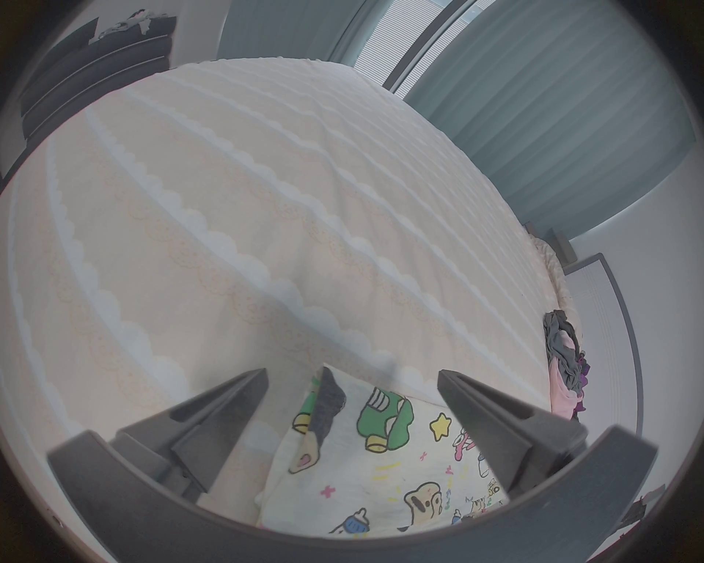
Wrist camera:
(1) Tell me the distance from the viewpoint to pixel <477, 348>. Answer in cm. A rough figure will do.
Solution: Pixel <477, 348> is at a depth of 20 centimeters.
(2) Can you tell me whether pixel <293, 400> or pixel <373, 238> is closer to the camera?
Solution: Measured from the camera, the closer of pixel <293, 400> and pixel <373, 238> is pixel <293, 400>.
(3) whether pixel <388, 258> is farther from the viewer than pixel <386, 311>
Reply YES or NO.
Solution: YES
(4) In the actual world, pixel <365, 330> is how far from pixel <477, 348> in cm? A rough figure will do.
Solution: Straight-line distance, pixel <365, 330> to pixel <477, 348>: 16 centimeters.
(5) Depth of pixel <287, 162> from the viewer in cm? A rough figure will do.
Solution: Seen from the camera, pixel <287, 162> lies at a depth of 16 centimeters.
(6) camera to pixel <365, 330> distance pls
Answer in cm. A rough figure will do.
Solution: Pixel <365, 330> is at a depth of 14 centimeters.
